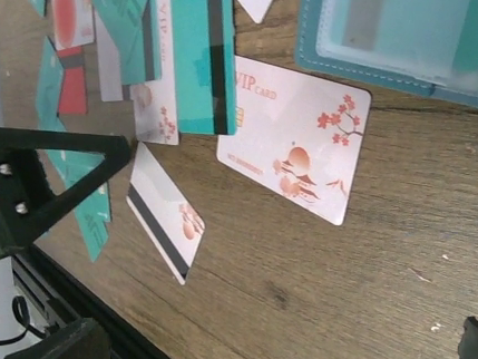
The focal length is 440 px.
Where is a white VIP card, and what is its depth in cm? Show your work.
Location: (295, 144)
Edge pixels: (275, 192), (307, 74)
Apparent span = √((307 - 275)² + (192 - 74)²) = 122 px
Physical span ≈ 5.4 cm
Depth = focal length · physical span / apparent span = 440 · 5.4 / 122 = 19.5 cm
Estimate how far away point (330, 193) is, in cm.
17.5
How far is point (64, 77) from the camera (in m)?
0.378
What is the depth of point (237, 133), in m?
0.213
